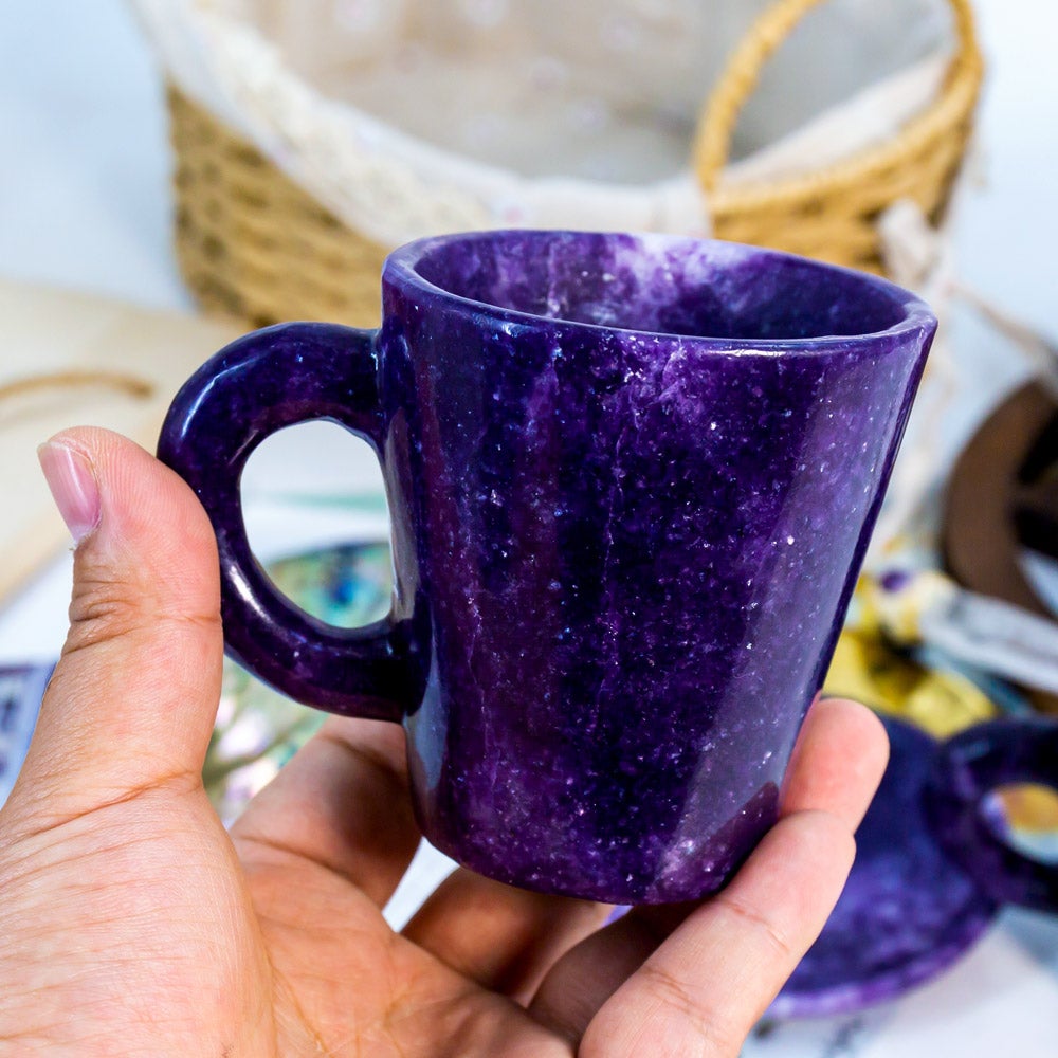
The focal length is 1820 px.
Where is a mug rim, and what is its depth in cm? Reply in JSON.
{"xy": [742, 346], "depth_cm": 24.8}
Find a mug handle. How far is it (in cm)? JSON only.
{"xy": [215, 472], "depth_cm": 27.8}
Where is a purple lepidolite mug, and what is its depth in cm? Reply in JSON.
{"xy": [582, 532], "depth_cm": 25.8}
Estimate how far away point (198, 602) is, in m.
0.276
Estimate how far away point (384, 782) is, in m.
0.346
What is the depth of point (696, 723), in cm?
27.1
